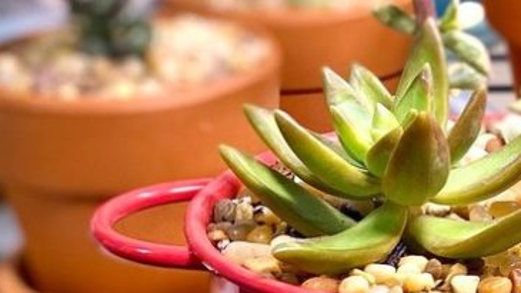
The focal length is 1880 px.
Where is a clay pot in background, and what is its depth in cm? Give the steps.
Position in the image: (103, 167)
Endpoints: (17, 210), (274, 102)
Apparent span = √((274 - 17)² + (210 - 102)²) = 279 px
True span ≈ 9.9 cm
Distance from the camera = focal length · true span / apparent span = 1880 · 9.9 / 279 = 66.7 cm
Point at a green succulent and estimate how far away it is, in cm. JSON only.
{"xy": [393, 170], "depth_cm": 42.2}
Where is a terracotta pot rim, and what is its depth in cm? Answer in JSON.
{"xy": [119, 105], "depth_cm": 65.6}
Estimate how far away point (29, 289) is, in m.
0.74
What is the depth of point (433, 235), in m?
0.44
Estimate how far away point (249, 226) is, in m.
0.46
